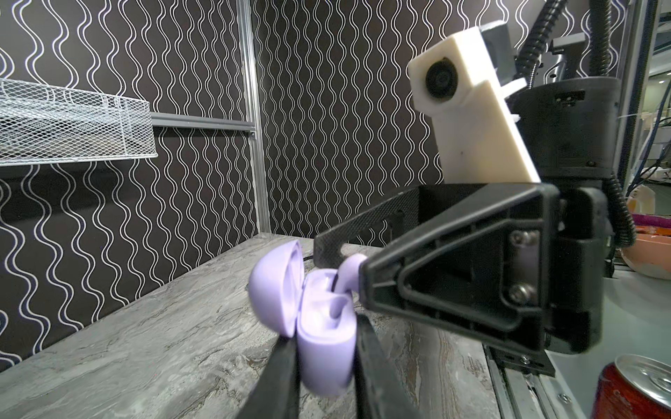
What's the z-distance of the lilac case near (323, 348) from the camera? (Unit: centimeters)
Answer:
7.1 centimeters.
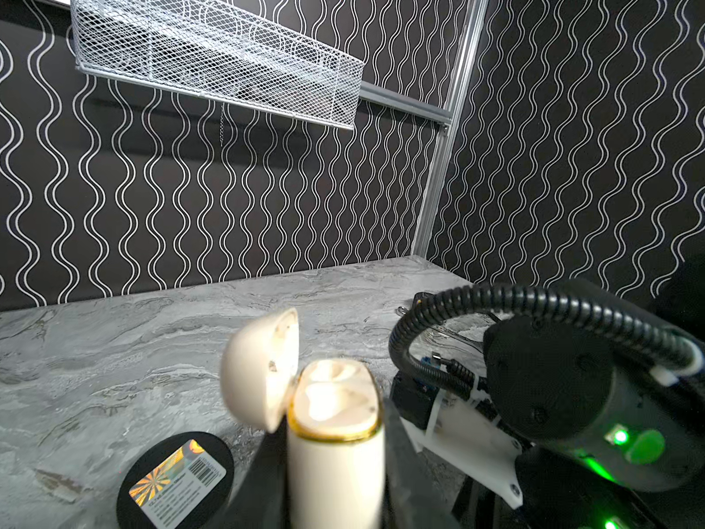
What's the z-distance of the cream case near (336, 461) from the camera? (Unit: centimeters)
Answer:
6.0 centimeters.
